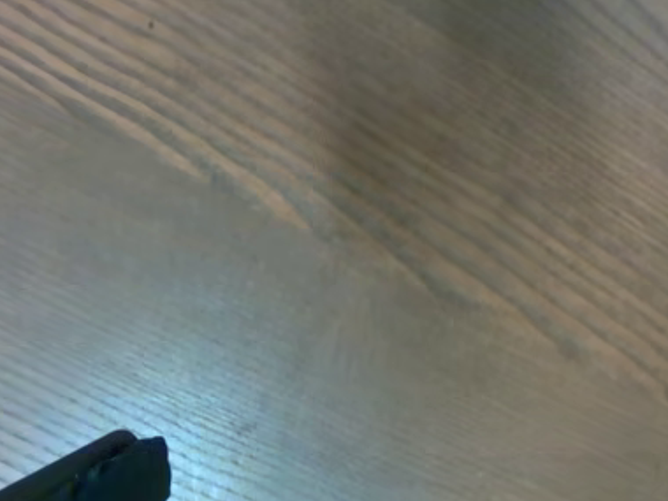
What's the distance from my viewpoint to point <326, 487>? Say it as you would aloud.
Answer: Thirty-one centimetres
Distance of point <215, 187> relative to point <326, 487>? Say it as you would aloud.
Answer: Seventeen centimetres
Point <196, 53> is how far from the camera? Say it as you would aloud.
Answer: Thirty-three centimetres
What is the distance between the camera and point <542, 289>? Say it as you would aloud.
Answer: Thirty-three centimetres
Compute the depth of point <450, 166> in camera coordinates. Say it as you would aloud.
Answer: Thirty-three centimetres
Find the distance between point <159, 426> and point <450, 166>. Say it as you would aloud.
Answer: Twenty-one centimetres
Depth to point <215, 187>, please. Say it as you would aloud.
Answer: Thirty-two centimetres
